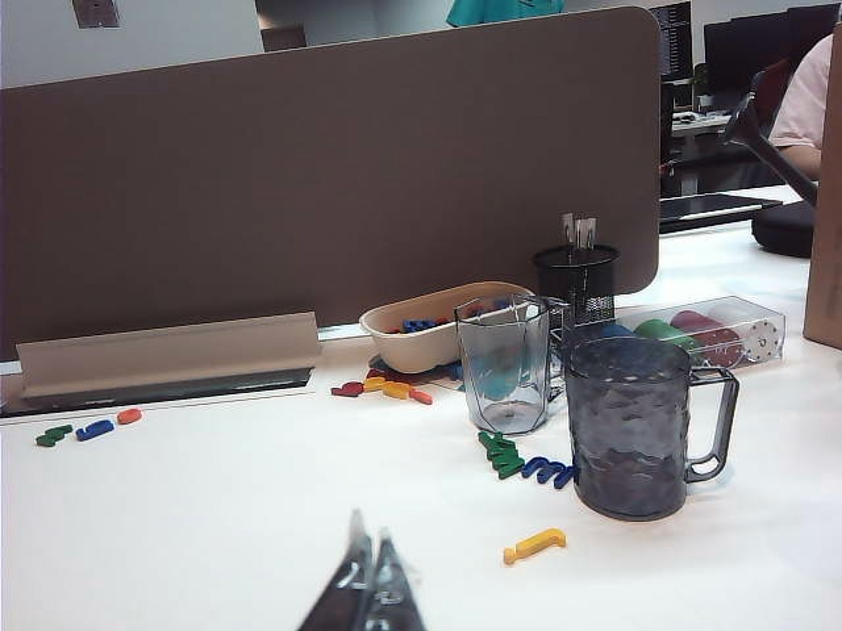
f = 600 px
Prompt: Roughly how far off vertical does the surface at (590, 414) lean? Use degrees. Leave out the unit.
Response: 0

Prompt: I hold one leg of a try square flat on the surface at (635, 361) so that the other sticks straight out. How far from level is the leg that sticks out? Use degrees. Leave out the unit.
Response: 89

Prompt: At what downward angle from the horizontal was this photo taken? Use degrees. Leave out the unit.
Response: 19

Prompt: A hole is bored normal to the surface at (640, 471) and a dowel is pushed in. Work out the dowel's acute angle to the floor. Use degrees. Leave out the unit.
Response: 2

